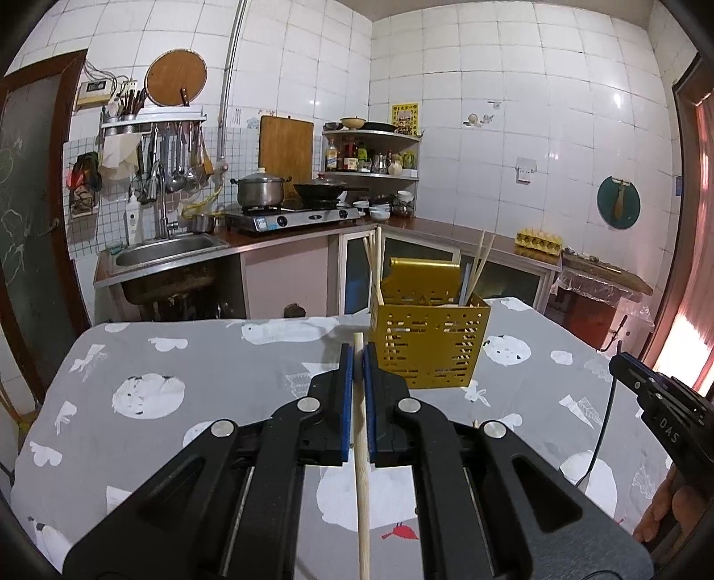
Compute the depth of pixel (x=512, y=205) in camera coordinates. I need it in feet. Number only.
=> 5.3
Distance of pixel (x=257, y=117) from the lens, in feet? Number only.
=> 4.7
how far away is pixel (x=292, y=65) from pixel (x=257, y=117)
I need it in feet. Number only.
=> 1.7
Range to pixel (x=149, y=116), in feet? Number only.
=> 2.9
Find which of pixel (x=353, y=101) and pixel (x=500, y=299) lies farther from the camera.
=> pixel (x=353, y=101)
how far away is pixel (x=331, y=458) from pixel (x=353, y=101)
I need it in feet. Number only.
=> 8.2
